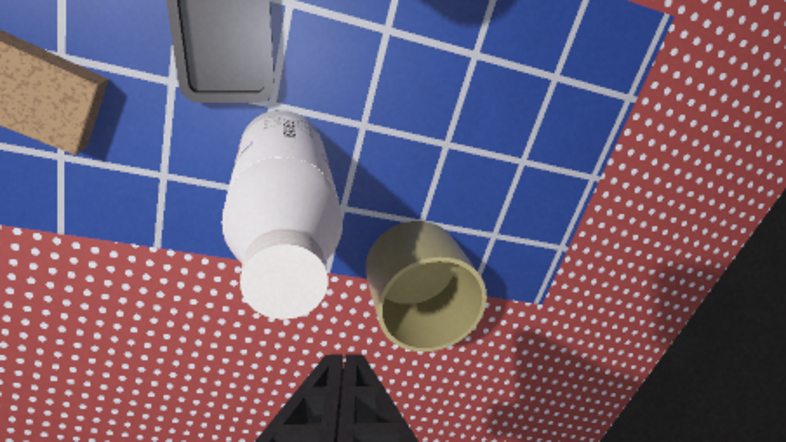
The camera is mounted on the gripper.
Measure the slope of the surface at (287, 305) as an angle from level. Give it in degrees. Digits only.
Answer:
0
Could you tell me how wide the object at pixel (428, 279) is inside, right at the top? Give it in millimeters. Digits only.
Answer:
65
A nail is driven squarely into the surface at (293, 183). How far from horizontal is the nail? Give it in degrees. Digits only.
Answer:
21
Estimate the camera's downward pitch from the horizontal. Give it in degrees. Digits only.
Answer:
64
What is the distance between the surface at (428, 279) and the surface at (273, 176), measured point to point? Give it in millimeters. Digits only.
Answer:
195
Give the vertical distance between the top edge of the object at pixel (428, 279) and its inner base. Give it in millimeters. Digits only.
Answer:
52
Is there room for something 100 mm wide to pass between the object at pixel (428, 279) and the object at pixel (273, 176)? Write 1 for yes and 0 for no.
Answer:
0
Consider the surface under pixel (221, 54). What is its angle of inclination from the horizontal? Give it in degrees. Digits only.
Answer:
0
